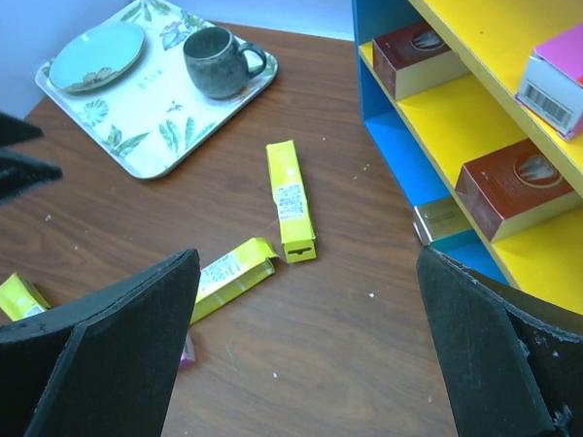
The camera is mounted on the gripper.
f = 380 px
- Nudging the yellow toothpaste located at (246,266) sideways with fingers on its right side in the camera's view: toward the gripper or away from the gripper?
= away from the gripper
- Turn this picture through a half turn: is the pink carton located at (567,83) then on the right or left of it?
= left
